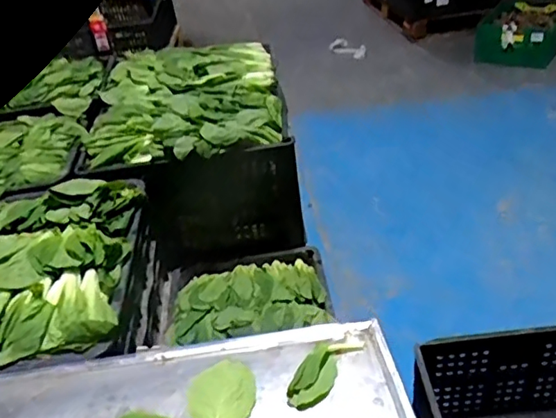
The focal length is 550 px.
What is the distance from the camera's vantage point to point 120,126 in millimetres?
1194

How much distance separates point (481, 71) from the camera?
7.113 ft

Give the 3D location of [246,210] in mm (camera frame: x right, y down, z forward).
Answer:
(-71, 4, 1229)

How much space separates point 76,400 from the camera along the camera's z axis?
540 millimetres

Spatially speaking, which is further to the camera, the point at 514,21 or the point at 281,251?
the point at 514,21

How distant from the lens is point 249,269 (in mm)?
1208

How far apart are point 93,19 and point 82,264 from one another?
128.1 cm

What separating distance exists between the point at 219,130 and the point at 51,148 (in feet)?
1.314

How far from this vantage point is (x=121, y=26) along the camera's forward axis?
2731mm

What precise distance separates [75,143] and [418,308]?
99.1cm

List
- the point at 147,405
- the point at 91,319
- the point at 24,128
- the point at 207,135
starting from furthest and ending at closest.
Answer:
the point at 24,128
the point at 207,135
the point at 91,319
the point at 147,405

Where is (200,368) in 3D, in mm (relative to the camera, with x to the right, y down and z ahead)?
(-78, 160, 550)

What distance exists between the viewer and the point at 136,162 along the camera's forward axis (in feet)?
3.708

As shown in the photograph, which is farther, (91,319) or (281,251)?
(281,251)

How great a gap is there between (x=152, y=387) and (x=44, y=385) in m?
0.117

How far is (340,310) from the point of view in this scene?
152.4 centimetres

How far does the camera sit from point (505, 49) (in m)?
2.313

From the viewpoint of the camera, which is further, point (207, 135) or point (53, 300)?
point (207, 135)

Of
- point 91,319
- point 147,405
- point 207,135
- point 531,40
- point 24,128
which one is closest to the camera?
point 147,405

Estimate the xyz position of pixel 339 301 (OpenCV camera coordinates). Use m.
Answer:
(0.171, 0.258, 1.523)

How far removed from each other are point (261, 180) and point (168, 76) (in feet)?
1.419

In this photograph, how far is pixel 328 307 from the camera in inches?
43.94

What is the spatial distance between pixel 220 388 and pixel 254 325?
0.552 m
